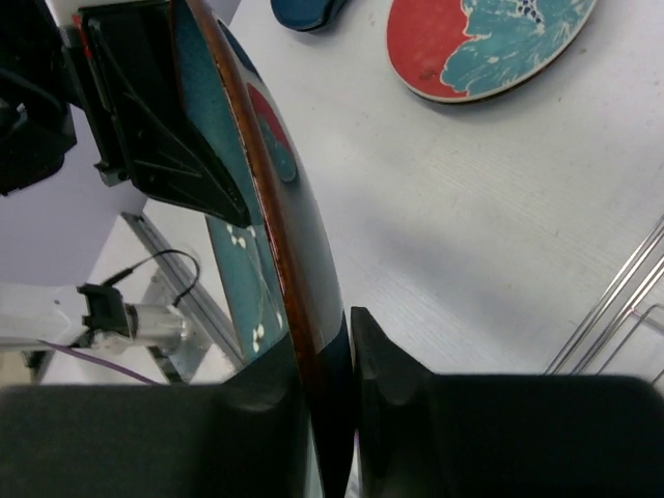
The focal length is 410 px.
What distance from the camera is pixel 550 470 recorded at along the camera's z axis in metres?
0.030

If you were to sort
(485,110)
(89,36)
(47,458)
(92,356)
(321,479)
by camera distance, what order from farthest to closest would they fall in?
(92,356)
(485,110)
(89,36)
(321,479)
(47,458)

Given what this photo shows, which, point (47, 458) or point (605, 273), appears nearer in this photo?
point (47, 458)

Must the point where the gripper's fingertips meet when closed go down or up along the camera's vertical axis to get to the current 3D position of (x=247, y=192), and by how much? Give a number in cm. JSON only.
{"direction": "up", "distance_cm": 5.6}

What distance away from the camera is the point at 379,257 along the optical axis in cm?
47.1

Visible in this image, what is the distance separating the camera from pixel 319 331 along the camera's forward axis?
0.093 m

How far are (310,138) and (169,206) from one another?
12.97 inches

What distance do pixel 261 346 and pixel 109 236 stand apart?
0.732 metres

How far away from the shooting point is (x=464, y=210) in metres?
0.421

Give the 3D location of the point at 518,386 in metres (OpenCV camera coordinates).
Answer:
(0.015, 0.011, 0.034)

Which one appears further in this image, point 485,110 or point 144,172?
point 485,110

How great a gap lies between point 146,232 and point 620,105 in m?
0.740

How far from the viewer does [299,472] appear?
0.075 metres

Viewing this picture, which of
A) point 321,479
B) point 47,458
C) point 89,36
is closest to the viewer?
point 47,458

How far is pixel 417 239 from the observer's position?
0.446 metres

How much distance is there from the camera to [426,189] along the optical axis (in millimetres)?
448

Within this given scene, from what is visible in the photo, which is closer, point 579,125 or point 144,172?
point 144,172

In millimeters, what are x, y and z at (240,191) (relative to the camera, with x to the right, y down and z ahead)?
(-54, -33, 226)

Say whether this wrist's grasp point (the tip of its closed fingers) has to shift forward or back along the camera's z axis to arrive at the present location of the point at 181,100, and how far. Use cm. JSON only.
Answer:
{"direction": "forward", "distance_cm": 6.9}

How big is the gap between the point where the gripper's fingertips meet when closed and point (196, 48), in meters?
0.158

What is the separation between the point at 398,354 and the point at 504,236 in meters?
0.335

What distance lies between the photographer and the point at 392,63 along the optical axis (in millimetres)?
452

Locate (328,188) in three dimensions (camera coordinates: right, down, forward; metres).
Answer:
(-0.011, -0.082, 0.528)

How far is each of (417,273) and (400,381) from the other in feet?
1.209

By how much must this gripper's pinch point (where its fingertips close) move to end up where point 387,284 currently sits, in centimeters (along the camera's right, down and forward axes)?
(5.9, 1.4, 31.1)

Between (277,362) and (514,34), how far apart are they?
0.426m

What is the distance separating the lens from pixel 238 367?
57.1 centimetres
